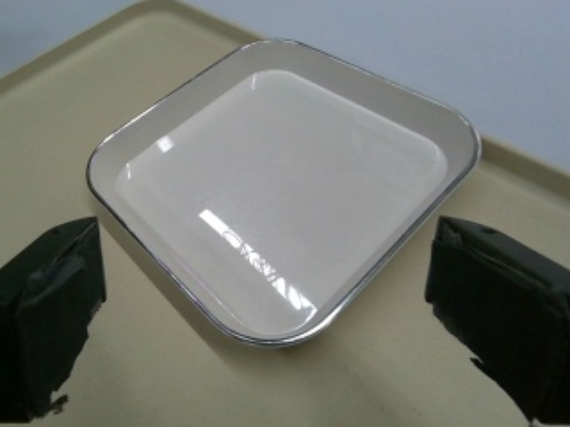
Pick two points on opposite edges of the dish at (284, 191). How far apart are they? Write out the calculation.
Real span ≈ 15.2 cm
Edge pixels: (172, 277), (373, 75)
Apparent span = sqrt((373 - 172)^2 + (277 - 75)^2) = 285 px
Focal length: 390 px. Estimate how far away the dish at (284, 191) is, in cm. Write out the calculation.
Distance = focal length * real span / apparent span = 390 * 15.2 / 285 = 20.8 cm
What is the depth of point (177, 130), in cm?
23.4
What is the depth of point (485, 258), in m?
0.074
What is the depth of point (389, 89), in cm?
20.6
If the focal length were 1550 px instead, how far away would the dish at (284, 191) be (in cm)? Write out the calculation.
Distance = focal length * real span / apparent span = 1550 * 15.2 / 285 = 82.7 cm
